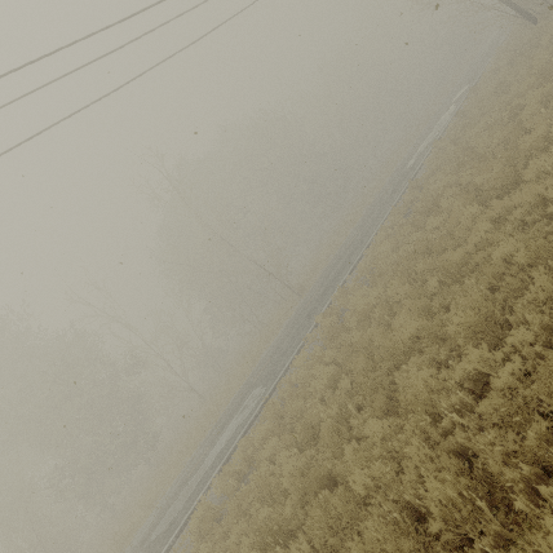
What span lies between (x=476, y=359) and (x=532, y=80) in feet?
41.9

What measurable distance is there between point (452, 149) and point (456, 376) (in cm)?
1470

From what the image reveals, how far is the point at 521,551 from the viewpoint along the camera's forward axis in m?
4.52

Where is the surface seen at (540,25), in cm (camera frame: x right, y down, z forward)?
(1294, -1250, 2090)

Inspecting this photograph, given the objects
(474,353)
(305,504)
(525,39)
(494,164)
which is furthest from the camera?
(525,39)

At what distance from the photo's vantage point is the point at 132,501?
92.4 ft

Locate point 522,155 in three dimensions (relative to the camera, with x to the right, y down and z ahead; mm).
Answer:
(5904, -2990, 10504)

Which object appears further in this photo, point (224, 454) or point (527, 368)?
point (224, 454)

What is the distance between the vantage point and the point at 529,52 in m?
19.8

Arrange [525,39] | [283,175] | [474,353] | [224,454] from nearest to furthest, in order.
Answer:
[474,353] → [224,454] → [525,39] → [283,175]

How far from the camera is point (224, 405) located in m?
25.6

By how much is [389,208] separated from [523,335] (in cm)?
1744

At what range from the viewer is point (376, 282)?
14634 millimetres

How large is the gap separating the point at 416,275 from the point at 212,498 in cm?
960

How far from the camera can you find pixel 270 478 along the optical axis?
974 cm

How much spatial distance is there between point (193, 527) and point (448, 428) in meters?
8.71

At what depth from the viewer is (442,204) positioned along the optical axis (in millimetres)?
13285

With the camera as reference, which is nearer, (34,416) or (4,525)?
(4,525)

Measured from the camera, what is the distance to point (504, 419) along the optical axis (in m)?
5.39

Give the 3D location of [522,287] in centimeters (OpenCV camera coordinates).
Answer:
(388, 13, 711)

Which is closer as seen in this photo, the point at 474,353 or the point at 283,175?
the point at 474,353

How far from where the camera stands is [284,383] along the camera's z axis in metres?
16.3

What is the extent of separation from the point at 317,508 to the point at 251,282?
27383mm
